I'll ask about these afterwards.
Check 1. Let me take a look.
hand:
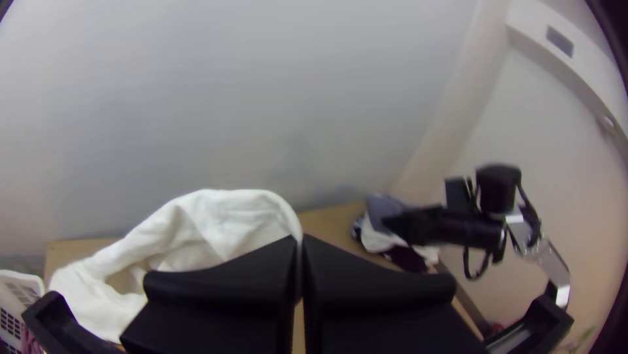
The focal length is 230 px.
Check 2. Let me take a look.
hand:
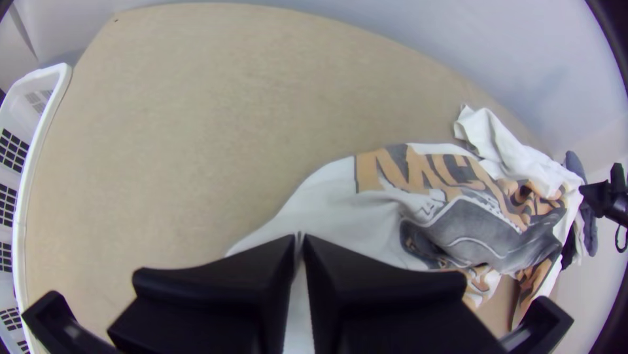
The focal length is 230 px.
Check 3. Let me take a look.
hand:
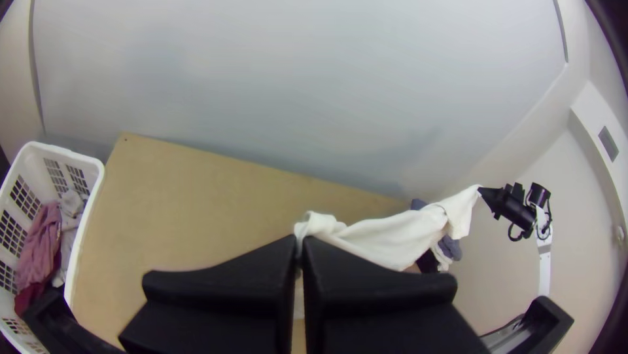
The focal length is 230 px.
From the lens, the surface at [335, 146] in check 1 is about 68.2cm away.
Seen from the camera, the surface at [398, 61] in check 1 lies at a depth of 57.6cm.
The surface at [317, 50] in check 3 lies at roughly 44.0cm from the camera.
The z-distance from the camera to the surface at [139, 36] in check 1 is 24.5cm.
